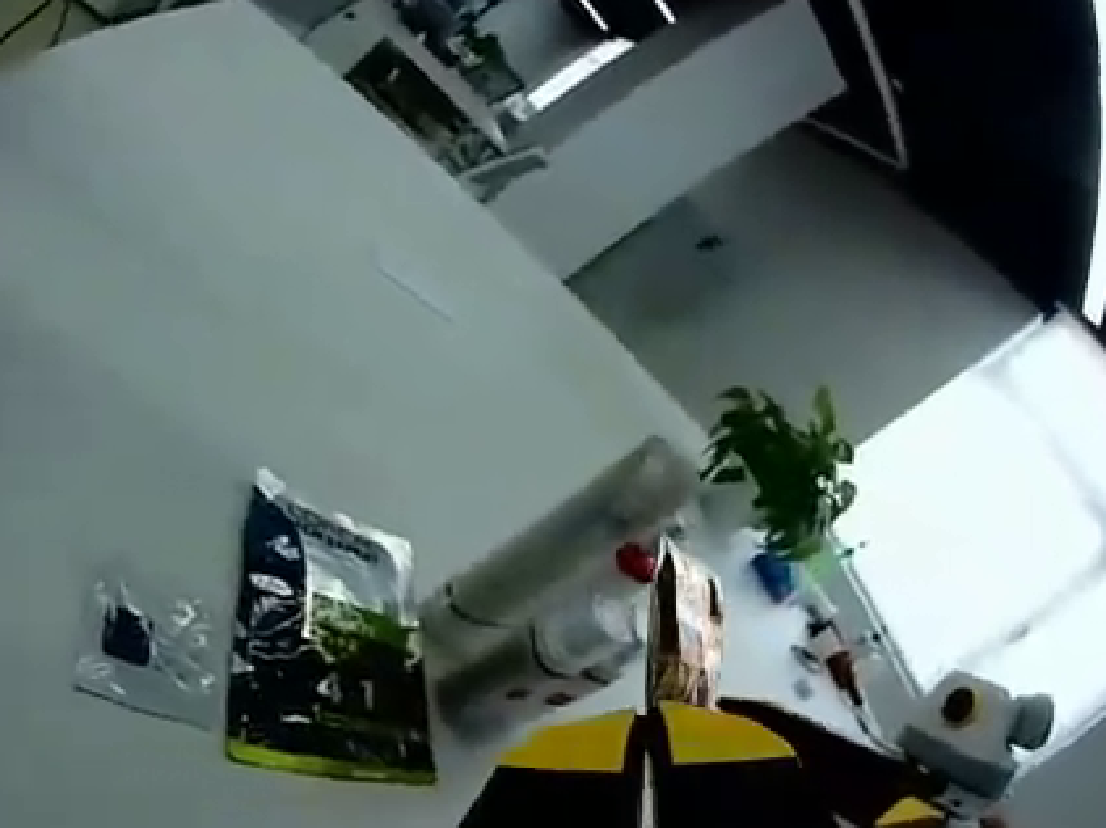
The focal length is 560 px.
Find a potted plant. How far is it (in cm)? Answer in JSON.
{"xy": [758, 451], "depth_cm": 111.5}
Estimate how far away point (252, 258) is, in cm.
34.4
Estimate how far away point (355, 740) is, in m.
0.217
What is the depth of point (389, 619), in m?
0.283
